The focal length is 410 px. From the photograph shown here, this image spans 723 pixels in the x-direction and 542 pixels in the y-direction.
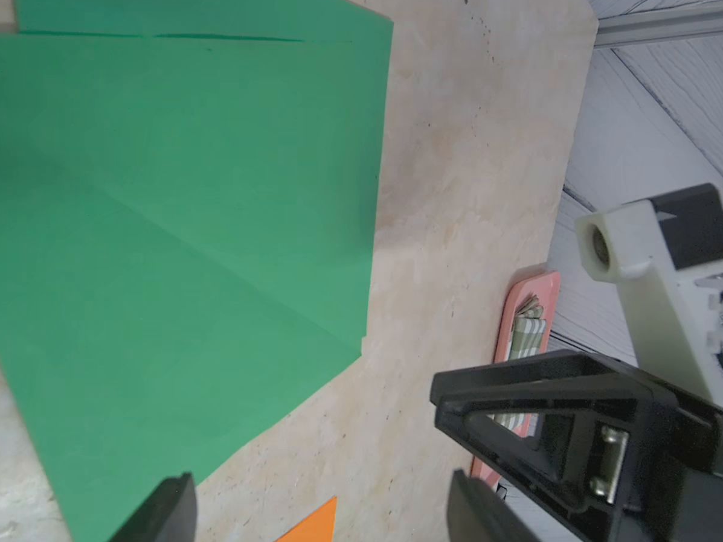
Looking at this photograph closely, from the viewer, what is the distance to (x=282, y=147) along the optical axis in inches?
7.68

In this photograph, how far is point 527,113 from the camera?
459 millimetres

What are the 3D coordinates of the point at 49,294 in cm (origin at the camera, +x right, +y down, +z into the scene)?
(-10.7, 0.8, 12.6)

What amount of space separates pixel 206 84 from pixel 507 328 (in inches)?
18.85

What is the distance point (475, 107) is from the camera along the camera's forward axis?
14.12 inches

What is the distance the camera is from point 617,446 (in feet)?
0.530

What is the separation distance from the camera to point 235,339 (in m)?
0.199

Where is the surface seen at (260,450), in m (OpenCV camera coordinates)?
(-0.061, 0.097, 0.233)

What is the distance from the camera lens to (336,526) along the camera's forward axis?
0.327 meters

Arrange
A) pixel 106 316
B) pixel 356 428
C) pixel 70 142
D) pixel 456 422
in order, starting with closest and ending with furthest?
pixel 70 142
pixel 106 316
pixel 456 422
pixel 356 428

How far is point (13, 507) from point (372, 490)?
28.5 centimetres

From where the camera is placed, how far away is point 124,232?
0.142 m

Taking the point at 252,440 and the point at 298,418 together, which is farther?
the point at 298,418

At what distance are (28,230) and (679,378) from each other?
0.253 m

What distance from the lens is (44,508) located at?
0.461 feet

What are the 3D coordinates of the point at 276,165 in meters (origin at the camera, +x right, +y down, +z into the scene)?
(-0.043, -0.049, 0.195)

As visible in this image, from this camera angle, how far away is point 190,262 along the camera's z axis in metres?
0.168

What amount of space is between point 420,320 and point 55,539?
283mm

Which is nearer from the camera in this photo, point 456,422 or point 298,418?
point 456,422

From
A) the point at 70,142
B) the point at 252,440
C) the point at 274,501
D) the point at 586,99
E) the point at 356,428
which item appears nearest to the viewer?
the point at 70,142

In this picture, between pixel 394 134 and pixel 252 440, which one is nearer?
pixel 252 440

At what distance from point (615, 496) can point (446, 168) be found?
0.783 ft

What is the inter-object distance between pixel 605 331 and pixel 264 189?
0.655m
